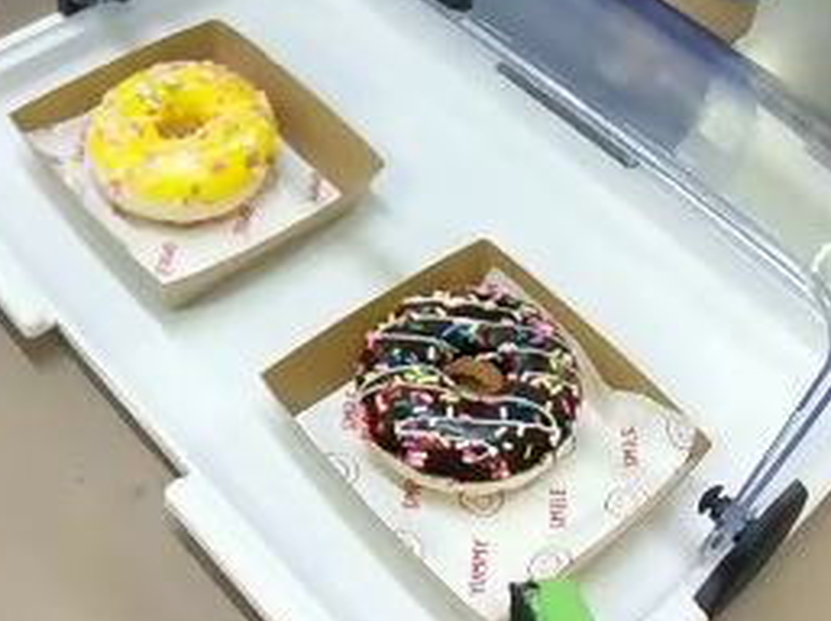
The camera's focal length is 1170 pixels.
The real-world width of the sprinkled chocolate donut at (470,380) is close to 4 in.
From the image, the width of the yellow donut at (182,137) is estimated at 4 in.
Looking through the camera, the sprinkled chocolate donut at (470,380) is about 19 in away.
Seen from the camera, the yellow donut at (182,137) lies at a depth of 23 in.
